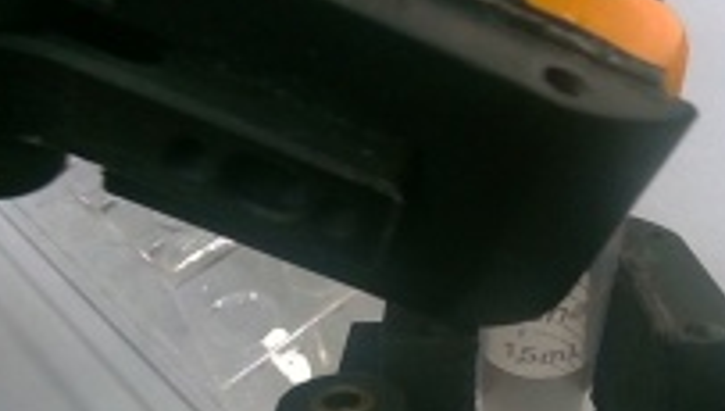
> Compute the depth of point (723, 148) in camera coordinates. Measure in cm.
26.6 centimetres.
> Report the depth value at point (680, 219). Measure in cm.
24.3 centimetres.
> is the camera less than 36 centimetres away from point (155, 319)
Yes.
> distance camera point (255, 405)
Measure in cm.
20.9 centimetres.
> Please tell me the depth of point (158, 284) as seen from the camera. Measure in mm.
245 millimetres.
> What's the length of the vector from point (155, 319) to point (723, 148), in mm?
198 millimetres.
